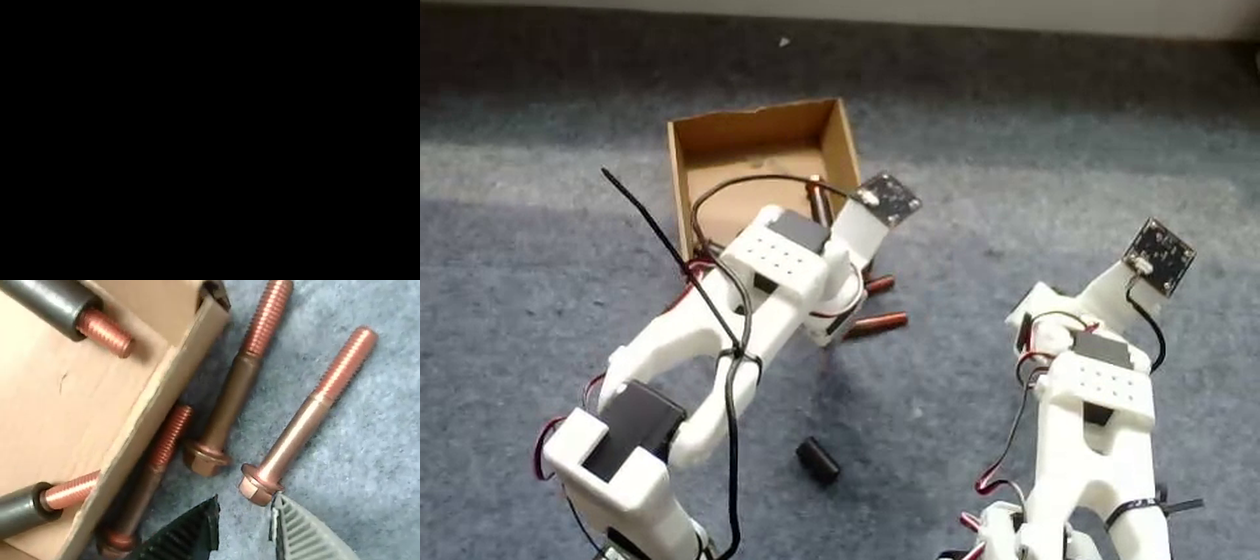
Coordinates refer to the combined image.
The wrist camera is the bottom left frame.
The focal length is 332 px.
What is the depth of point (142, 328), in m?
0.124
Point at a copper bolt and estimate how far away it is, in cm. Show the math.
Position in the image: (310, 413)
Endpoints: (245, 497), (377, 337)
Size in pixels = √((377 - 245)² + (497 - 337)²) = 207 px
Actual size ≈ 7.6 cm
Depth = focal length · actual size / size in pixels = 332 · 7.6 / 207 = 12.2 cm
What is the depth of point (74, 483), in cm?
13.6
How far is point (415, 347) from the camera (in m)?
0.122
